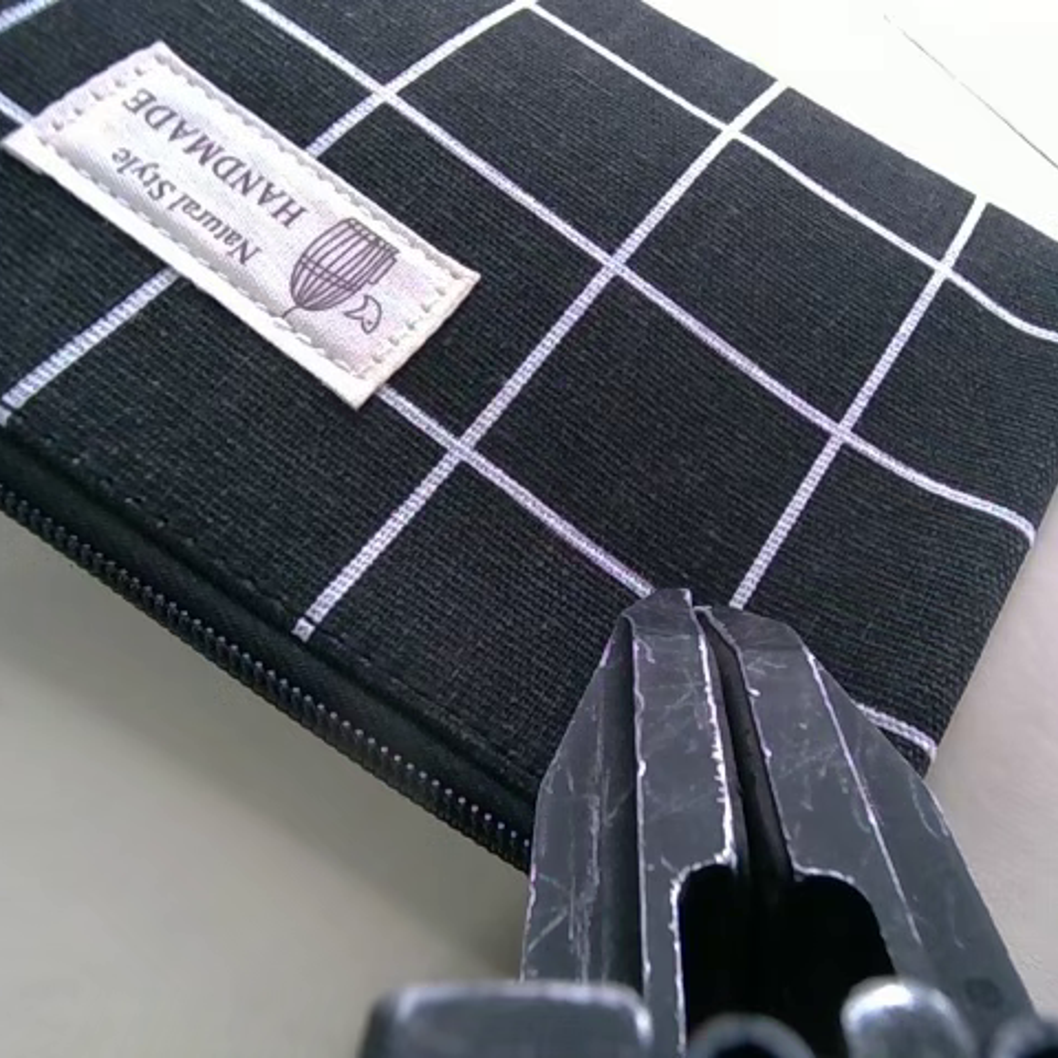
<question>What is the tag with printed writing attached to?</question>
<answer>The black fabric pouch</answer>
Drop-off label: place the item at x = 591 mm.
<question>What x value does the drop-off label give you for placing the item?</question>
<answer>The label gives an x value of 591 mm.</answer>
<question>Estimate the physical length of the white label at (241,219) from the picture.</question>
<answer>Roughly 58 mm</answer>
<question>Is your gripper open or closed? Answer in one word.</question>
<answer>Closed</answer>
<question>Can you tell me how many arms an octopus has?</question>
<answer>An octopus has eight arms.</answer>
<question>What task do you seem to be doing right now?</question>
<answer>I seem to be grasping or handling a black checked zip pouch.</answer>
